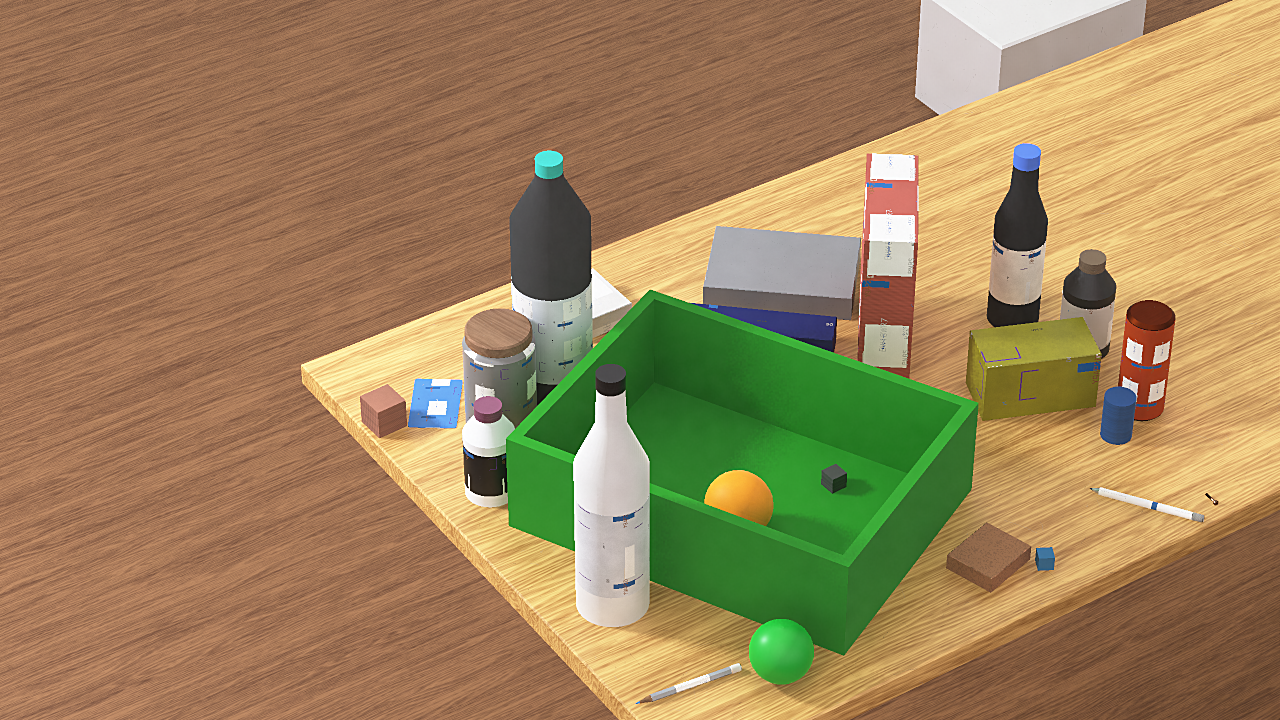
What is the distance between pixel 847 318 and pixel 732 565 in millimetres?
519

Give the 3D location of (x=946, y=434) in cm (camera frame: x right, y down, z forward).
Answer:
(31.9, 7.8, 331.5)

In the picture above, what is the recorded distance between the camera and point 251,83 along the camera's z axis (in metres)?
5.392

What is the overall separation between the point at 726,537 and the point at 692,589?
9.6cm

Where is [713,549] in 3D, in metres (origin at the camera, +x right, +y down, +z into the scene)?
(0.075, 0.193, 3.239)

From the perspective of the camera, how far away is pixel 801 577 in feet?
10.482

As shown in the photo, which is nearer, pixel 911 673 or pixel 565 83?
pixel 911 673

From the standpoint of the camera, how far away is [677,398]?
3550 mm

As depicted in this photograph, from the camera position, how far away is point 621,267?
12.299 feet

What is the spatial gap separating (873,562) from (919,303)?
555 millimetres

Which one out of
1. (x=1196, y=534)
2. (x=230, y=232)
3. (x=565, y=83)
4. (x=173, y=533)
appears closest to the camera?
(x=1196, y=534)

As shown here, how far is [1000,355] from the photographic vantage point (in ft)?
11.458

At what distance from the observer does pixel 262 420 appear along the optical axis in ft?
15.352

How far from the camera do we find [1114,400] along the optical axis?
3464mm

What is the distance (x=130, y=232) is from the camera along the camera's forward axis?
16.575ft

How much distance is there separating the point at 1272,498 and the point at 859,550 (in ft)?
1.735

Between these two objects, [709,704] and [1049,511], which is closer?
[709,704]
